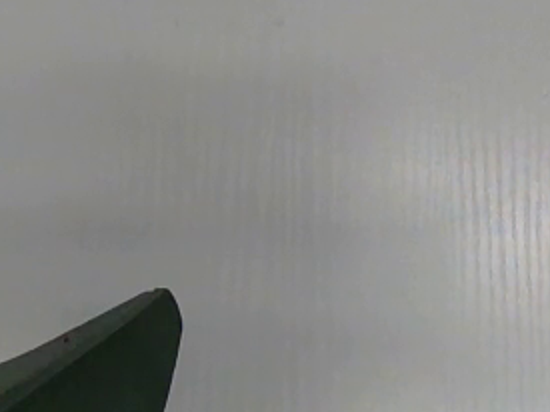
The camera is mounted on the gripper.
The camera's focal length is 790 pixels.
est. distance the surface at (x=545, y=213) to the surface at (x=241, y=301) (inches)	4.3
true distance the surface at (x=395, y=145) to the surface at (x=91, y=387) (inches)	6.8
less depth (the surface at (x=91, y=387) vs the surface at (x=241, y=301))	surface at (x=91, y=387)
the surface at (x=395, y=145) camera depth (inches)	10.6
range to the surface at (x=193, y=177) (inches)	10.8
